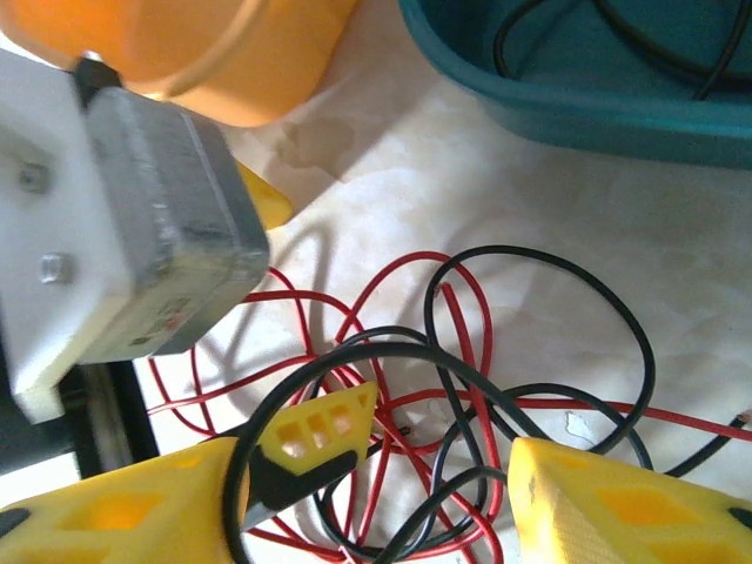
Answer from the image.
Operator: camera image wise should i go up or down to be aiming at the teal bin located at (589, 93)
Robot: Up
Operator: Going 20 cm along the direction the fingers point: short of the orange bin located at (239, 61) still? Yes or no?
Robot: No
Operator: Should the end effector go left or right so it's aligned with the teal bin located at (589, 93)?
Robot: Right
